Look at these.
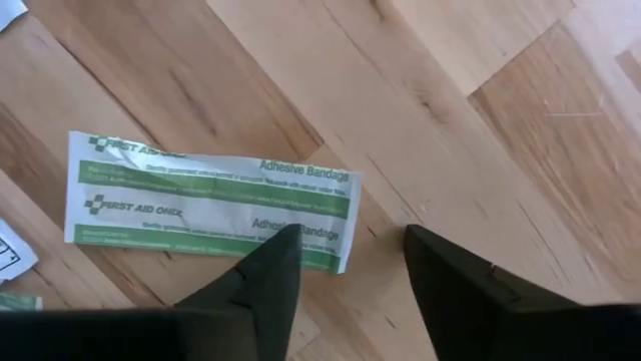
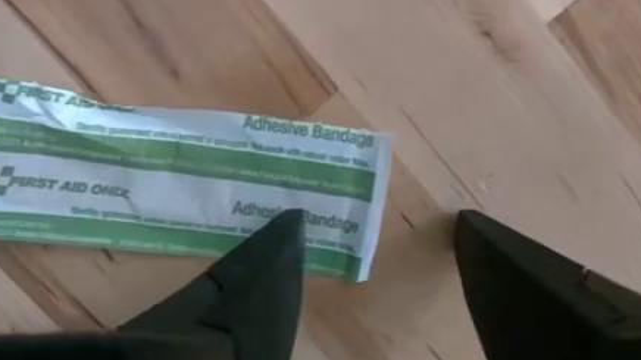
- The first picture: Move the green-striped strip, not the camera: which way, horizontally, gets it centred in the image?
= right
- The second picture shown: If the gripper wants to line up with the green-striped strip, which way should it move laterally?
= left
